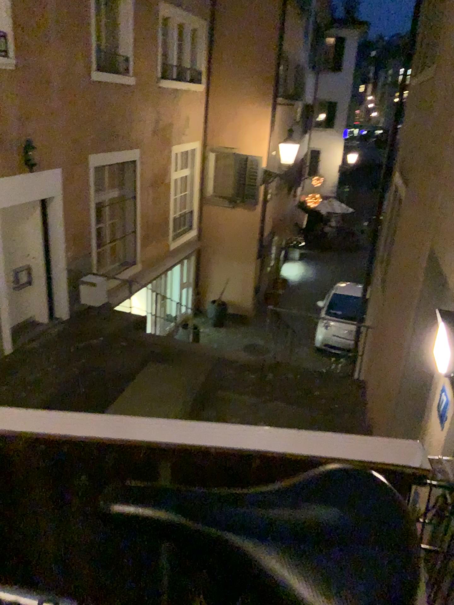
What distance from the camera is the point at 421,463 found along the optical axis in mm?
712

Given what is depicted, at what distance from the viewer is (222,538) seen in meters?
0.43

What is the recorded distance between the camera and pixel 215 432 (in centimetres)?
72

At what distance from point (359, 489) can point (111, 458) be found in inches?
15.8

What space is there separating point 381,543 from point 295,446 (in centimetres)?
32

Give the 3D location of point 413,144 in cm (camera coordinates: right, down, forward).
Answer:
(157, -127, 420)

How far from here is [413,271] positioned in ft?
12.1

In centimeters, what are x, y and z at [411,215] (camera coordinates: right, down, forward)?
(147, -64, 400)

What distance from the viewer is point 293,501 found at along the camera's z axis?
0.45 m

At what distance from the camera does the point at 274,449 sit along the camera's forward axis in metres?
0.70

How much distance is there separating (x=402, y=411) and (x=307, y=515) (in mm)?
3803

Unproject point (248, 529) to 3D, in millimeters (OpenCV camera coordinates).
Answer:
(18, 192, 414)

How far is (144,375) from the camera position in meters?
4.95

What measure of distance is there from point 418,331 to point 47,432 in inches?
132

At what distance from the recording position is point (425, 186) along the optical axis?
369cm

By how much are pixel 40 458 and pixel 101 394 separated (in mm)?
3915

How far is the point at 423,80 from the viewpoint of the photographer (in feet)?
13.8
